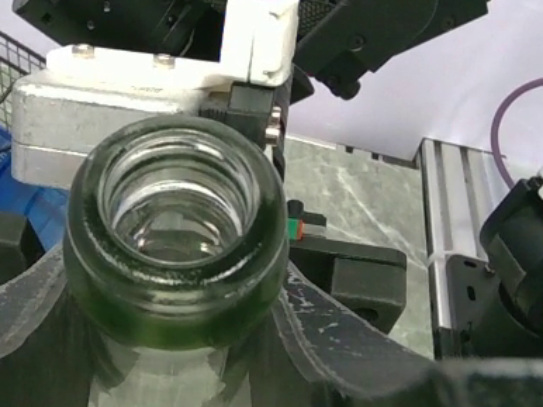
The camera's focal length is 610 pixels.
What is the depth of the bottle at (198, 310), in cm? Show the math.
Actual span: about 2.6 cm
Edge pixels: (82, 310), (269, 310)
Span in the image = 269 - 82 = 187 px
Distance from the camera = focal length * actual span / span in the image = 610 * 2.6 / 187 = 8.5 cm
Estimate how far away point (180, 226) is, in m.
0.087
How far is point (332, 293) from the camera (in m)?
0.172
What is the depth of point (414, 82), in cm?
65.5
